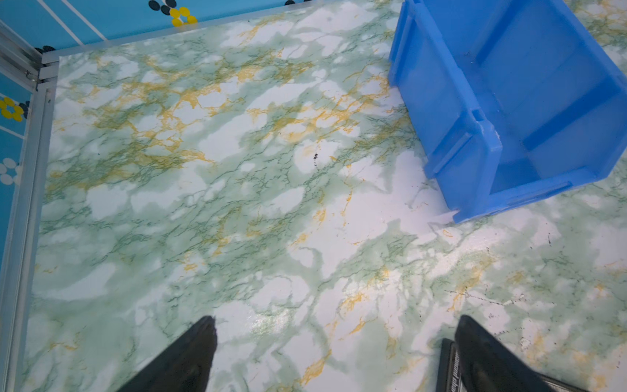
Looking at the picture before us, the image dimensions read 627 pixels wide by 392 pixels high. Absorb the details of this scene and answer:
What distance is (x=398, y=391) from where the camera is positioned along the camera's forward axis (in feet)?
0.753

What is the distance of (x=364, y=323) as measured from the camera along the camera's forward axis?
24.8cm

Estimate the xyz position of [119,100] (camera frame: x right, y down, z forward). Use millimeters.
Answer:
(-258, -120, 349)

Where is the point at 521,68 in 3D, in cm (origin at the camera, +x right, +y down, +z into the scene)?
(25.1, -14.4, 27.2)

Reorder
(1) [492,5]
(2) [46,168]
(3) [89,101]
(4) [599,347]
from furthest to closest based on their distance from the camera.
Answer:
(3) [89,101]
(2) [46,168]
(1) [492,5]
(4) [599,347]

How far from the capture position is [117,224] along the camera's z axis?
0.297 meters

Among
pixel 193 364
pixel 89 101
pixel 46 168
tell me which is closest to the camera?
pixel 193 364

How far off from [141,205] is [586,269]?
1.647 feet

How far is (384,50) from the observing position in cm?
35.4

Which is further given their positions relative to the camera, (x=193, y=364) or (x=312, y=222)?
(x=312, y=222)

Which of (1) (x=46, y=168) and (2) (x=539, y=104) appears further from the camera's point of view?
(1) (x=46, y=168)

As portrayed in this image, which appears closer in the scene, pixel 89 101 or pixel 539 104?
pixel 539 104

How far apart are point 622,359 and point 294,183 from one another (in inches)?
14.67

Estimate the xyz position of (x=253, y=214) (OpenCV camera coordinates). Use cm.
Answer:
(-6.7, 1.9, 29.1)

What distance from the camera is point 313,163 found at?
30.5cm

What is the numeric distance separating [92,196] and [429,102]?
1.302 feet

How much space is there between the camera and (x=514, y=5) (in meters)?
0.261

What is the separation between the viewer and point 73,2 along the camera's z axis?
35.9 cm

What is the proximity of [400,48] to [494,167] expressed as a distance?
168 mm

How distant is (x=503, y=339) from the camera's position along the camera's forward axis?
234 millimetres

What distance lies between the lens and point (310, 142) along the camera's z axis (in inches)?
12.37

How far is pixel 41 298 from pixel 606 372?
0.561m

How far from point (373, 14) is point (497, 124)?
24.6cm
